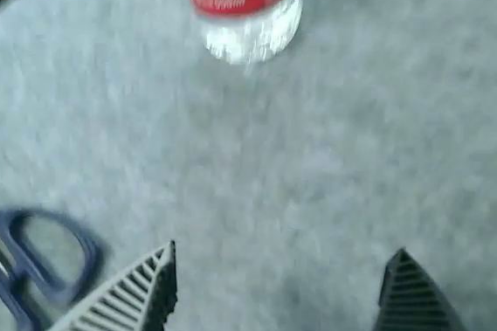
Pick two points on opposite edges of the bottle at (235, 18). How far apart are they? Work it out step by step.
Physical span ≈ 5.5 cm
Endpoints: (197, 18), (300, 18)
Span in pixels = 300 − 197 = 103 px
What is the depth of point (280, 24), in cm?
20.1
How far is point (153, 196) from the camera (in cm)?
19.9
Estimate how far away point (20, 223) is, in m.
0.212
